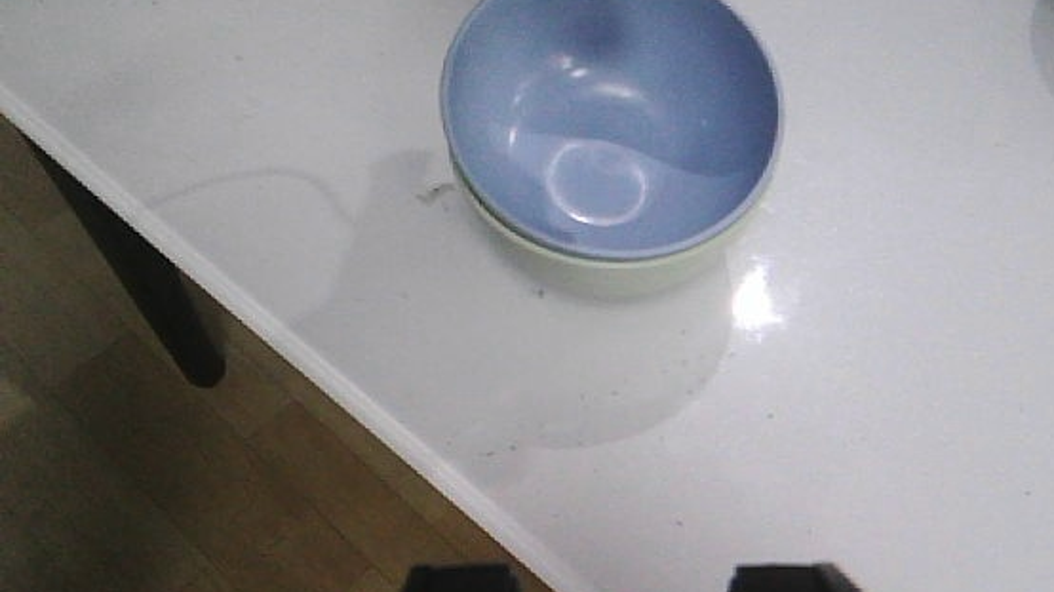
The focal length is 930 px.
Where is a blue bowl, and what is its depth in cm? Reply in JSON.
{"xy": [611, 120], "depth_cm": 42.5}
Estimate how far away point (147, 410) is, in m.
1.20
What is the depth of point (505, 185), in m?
0.40
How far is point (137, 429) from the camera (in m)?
1.19
